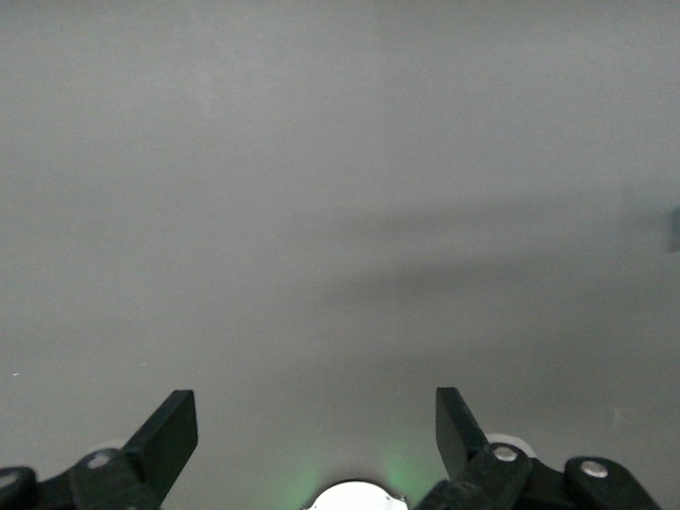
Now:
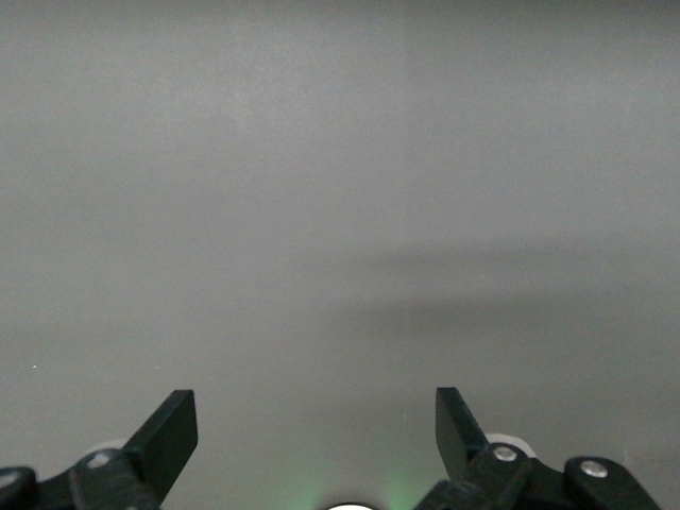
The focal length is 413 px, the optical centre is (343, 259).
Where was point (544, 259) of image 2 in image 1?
[529, 227]
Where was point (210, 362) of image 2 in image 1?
[198, 355]
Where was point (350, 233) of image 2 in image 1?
[330, 214]
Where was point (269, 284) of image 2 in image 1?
[251, 272]
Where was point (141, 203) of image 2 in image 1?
[108, 198]
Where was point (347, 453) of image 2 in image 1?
[344, 432]
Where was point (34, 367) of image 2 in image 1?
[16, 374]
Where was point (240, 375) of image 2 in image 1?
[230, 365]
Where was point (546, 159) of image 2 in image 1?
[527, 124]
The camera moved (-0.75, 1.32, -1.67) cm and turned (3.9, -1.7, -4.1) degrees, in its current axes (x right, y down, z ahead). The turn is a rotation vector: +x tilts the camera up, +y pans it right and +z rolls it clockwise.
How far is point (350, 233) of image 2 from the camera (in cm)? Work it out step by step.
In image 1: (330, 214)
Lens distortion: small
Corrected for the turn = (330, 214) rotated by (-3.9, 1.7, 4.1) degrees = (345, 242)
Parallax in y = 242 - 233 = 9 px, too small to triangulate
Depth by eye ≈ 57.8 cm
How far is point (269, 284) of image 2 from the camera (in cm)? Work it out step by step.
In image 1: (251, 272)
Lens distortion: small
Corrected for the turn = (251, 272) rotated by (-3.9, 1.7, 4.1) degrees = (262, 294)
Parallax in y = 294 - 284 = 10 px
Pixels from centre = 294 - 259 = 35 px
Depth = (focal length * move down - pixels from centre * move ahead) / parallax = (413 * 1.32 - 35 * (-1.67)) / 10 = (545.16 - (-58.45)) / 10 = 603.61 / 10 = 60.4 cm
